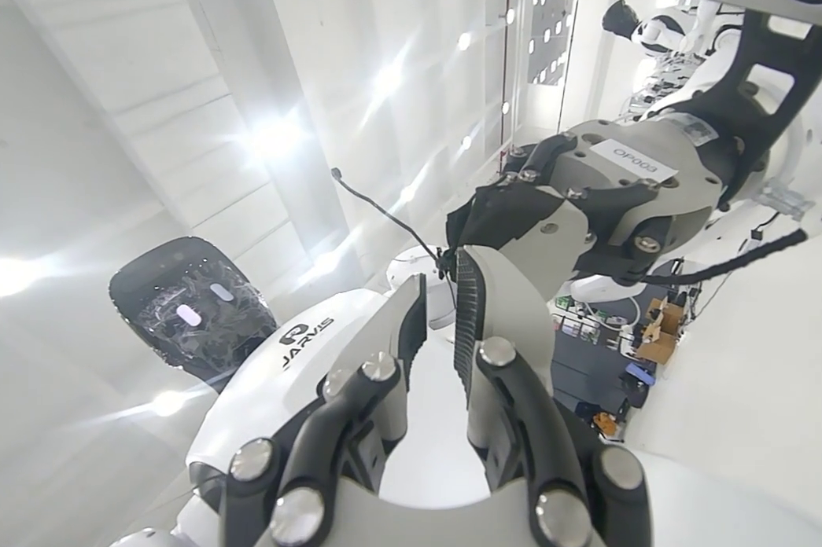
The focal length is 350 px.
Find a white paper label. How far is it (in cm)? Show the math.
Pixel: (624, 156)
Edge pixels: (598, 143), (667, 178)
Size in the image = √((667 - 598)² + (178 - 143)²) = 77 px
Physical size ≈ 3.3 cm
Distance = focal length · physical size / size in the image = 350 · 3.3 / 77 = 15.0 cm
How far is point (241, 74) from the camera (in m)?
3.80
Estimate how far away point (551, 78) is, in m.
6.74
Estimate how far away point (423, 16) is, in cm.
511.9
